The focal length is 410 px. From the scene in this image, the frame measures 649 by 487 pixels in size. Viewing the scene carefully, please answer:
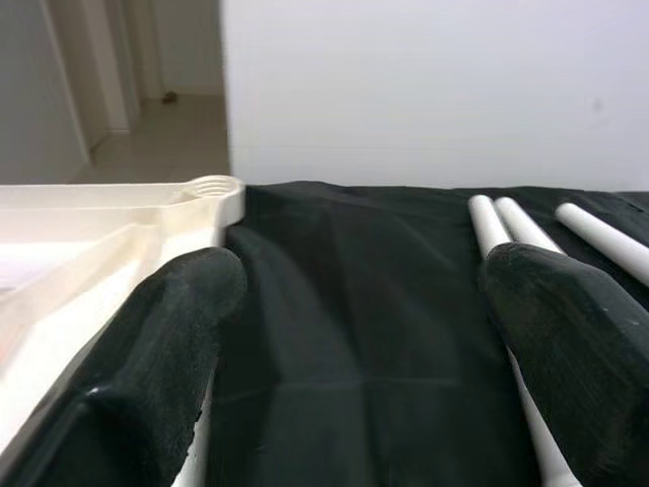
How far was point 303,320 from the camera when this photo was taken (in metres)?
0.34

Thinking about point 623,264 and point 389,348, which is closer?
point 389,348

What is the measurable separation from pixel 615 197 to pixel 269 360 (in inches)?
24.44

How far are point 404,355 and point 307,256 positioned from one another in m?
0.16

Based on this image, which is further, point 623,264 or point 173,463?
point 623,264

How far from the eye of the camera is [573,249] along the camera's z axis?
47.1 centimetres

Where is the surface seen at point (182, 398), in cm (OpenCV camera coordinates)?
(-2.4, 2.6, 6.9)

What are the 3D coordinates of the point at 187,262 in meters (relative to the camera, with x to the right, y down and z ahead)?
(-0.028, 0.004, 0.082)

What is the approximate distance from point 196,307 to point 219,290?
0.036ft

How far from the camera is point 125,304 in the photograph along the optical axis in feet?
0.23

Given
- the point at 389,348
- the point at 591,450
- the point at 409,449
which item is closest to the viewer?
the point at 591,450

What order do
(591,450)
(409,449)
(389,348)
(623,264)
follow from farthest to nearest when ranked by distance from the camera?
(623,264)
(389,348)
(409,449)
(591,450)

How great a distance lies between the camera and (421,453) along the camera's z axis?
0.793 feet

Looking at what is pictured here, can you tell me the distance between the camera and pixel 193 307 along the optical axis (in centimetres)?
7.3

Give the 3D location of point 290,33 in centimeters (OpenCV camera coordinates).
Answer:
(-4.5, -24.9, 49.1)

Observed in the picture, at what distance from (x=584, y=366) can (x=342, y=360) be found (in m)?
0.25

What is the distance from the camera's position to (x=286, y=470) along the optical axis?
0.23 meters

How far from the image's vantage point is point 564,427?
2.71 inches

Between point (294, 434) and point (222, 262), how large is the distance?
194 millimetres

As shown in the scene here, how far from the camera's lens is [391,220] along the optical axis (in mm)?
514

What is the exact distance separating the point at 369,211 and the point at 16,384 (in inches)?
15.33

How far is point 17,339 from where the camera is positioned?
0.960ft

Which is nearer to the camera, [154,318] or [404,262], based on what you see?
[154,318]
